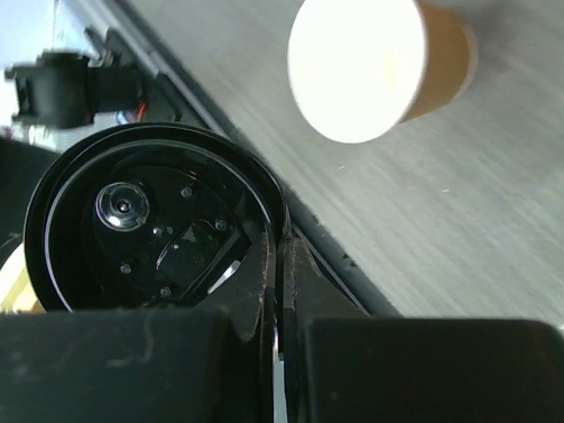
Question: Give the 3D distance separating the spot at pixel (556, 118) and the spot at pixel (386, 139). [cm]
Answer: 11.7cm

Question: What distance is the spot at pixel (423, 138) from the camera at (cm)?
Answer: 30.8cm

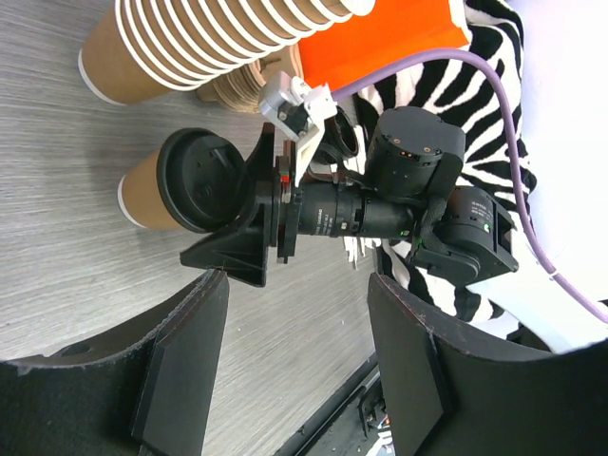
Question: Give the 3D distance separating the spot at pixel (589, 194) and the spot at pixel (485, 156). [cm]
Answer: 24.1cm

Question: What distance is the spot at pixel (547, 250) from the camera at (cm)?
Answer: 81.0cm

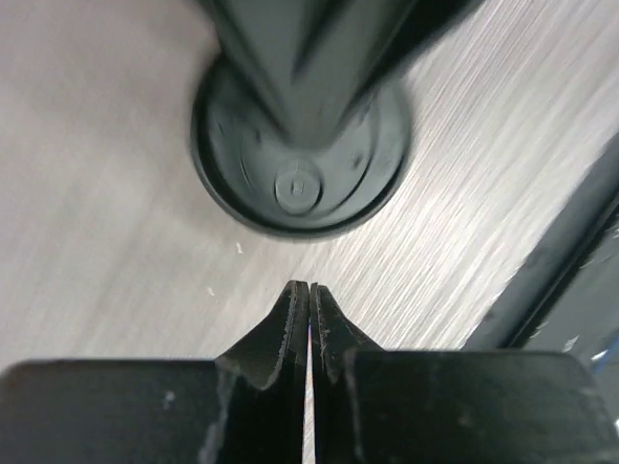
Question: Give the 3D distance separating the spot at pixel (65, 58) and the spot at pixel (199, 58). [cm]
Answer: 7.5cm

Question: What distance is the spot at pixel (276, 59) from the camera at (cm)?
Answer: 10.6cm

